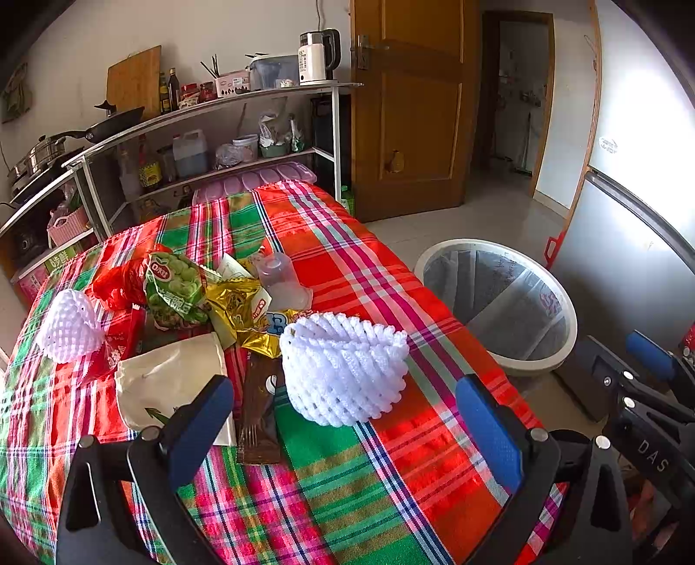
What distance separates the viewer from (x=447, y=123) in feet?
3.71

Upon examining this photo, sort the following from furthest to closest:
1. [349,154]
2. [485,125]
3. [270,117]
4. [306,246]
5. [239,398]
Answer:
1. [485,125]
2. [349,154]
3. [270,117]
4. [306,246]
5. [239,398]

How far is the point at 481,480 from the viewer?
113 mm

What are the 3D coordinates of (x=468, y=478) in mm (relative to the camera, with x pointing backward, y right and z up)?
(-115, 72, -103)

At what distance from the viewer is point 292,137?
1077 millimetres

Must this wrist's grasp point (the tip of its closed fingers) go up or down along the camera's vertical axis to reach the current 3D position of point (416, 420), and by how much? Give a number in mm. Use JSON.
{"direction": "down", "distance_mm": 39}

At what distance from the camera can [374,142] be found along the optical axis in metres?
1.08

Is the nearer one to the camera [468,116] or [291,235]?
[291,235]

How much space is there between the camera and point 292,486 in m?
0.12

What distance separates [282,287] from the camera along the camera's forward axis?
21.1cm

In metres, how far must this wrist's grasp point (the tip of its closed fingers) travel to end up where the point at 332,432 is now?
0.04

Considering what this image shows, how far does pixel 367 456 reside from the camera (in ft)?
0.43

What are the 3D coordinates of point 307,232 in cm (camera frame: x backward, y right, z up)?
(-30.7, -4.2, 7.9)

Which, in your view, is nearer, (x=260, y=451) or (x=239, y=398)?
(x=260, y=451)

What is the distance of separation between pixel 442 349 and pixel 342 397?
0.09 m

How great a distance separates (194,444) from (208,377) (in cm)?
8.9

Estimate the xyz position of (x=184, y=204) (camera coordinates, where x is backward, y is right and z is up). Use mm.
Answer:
(-1091, -781, 464)

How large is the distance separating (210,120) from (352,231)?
3.998ft

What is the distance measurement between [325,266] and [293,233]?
0.08 m

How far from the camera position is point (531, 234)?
54.30 inches

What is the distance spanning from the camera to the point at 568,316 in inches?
10.36

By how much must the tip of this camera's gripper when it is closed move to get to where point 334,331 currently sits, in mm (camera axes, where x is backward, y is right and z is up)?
(-9, -5, 18)

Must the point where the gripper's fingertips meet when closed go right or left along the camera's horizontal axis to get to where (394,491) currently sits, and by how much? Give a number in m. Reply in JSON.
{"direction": "right", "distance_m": 0.028}

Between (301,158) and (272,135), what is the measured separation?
0.784ft

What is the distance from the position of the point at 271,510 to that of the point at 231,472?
33 mm

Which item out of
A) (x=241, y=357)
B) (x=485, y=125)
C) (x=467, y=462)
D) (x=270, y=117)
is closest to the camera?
(x=467, y=462)

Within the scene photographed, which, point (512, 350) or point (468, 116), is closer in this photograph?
point (512, 350)
